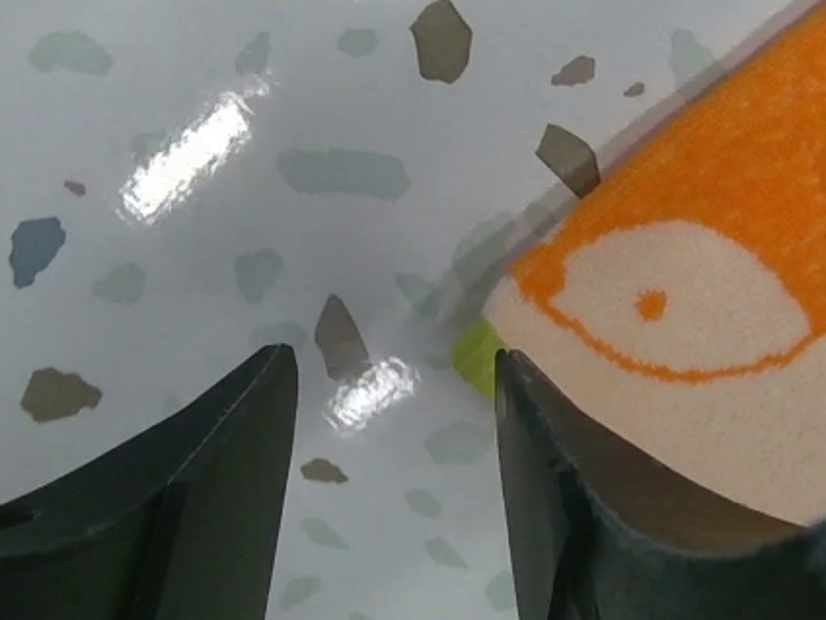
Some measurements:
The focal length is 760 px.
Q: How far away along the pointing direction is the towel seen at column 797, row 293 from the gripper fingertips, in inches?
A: 1.6 in
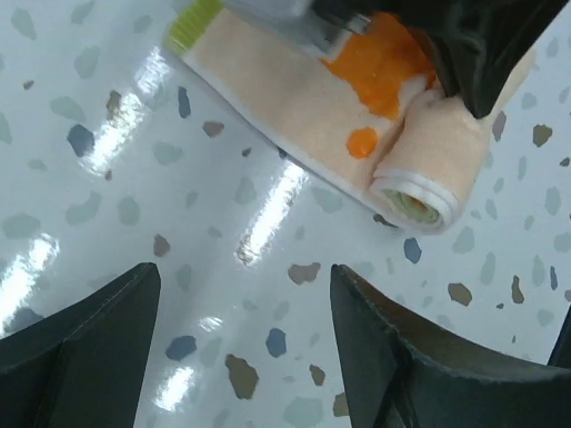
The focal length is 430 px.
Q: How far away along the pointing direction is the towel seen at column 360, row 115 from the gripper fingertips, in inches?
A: 4.8 in
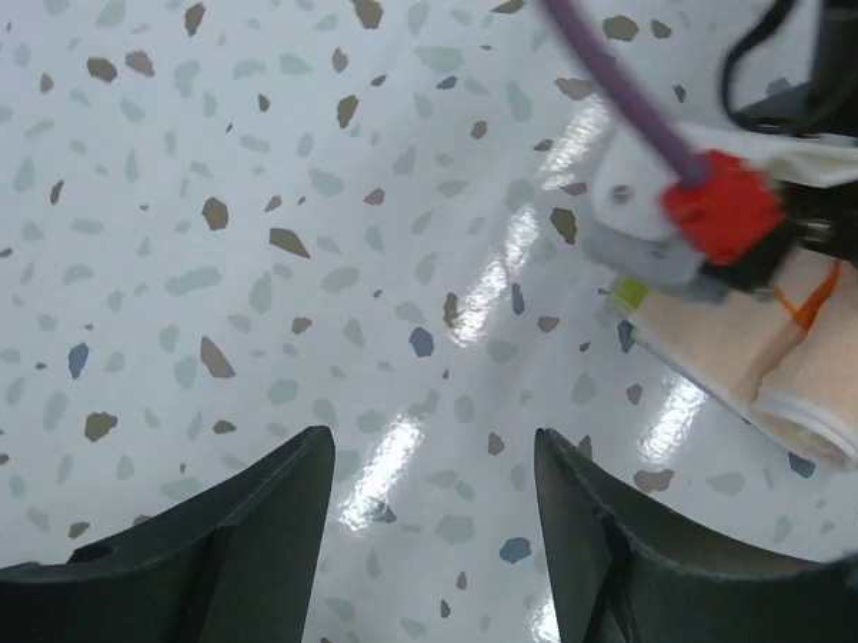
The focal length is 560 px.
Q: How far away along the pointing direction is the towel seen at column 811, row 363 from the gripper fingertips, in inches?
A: 3.0 in
